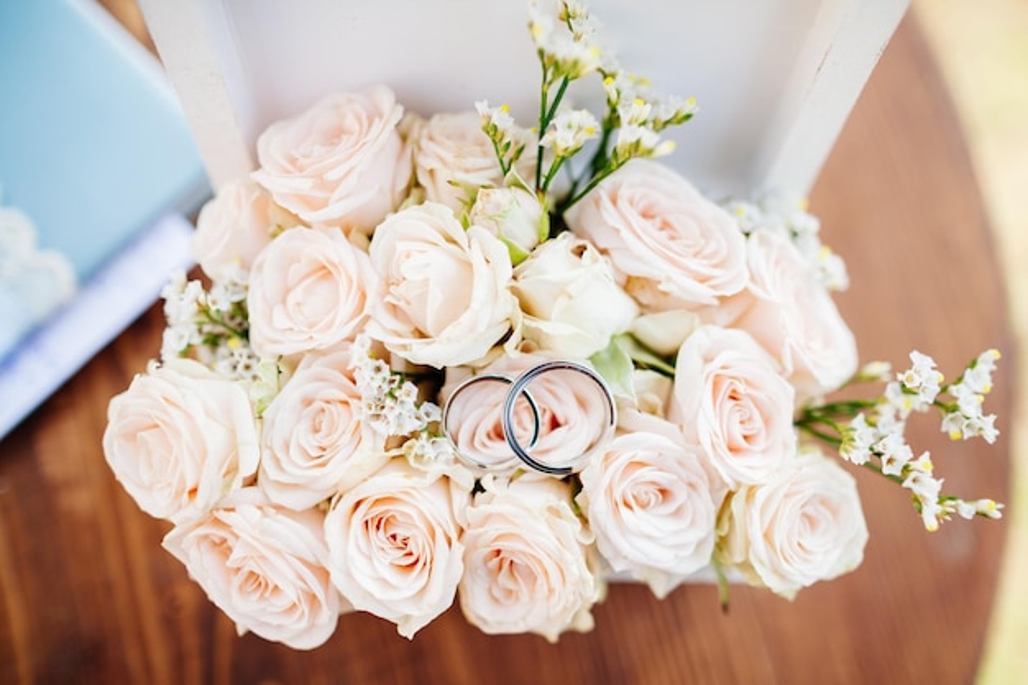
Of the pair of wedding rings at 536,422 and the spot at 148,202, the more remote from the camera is the spot at 148,202.
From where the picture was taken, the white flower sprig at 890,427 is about 24.2 centimetres away.
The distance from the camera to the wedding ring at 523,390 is 22.2 centimetres.
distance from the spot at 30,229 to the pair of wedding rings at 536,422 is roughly 15.5 centimetres
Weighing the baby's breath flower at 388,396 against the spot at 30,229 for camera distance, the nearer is the baby's breath flower at 388,396.
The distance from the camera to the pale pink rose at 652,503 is 22.4 centimetres.
